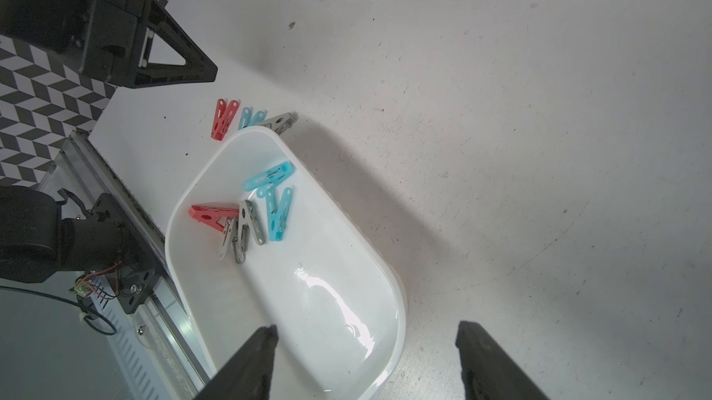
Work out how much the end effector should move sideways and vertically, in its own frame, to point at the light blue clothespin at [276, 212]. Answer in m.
Shift 0.081 metres to the left and 0.078 metres down.
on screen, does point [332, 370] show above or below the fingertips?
Point [332, 370] appears below the fingertips in the image.
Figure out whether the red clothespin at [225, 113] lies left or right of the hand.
Left, that's it.
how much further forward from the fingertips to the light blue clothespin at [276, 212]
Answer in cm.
Estimated 19.1 centimetres.
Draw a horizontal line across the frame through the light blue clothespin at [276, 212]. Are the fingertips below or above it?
The fingertips appear below the light blue clothespin at [276, 212] in the frame.
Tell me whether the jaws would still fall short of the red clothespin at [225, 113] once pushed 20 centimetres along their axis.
yes
